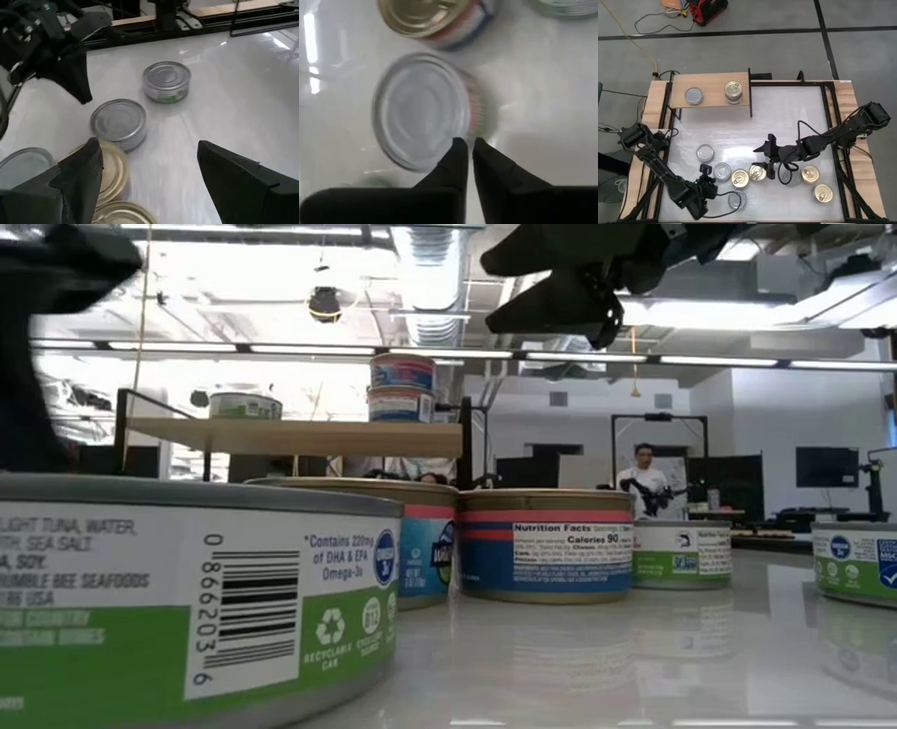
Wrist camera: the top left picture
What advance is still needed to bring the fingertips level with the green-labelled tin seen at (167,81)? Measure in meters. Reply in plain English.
In the gripper's forward direction, the gap from the tips to the green-labelled tin seen at (167,81) measures 0.259 metres.
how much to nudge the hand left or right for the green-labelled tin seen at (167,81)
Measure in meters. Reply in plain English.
The side-to-side move that centers the gripper on the green-labelled tin seen at (167,81) is 0.049 metres to the right.
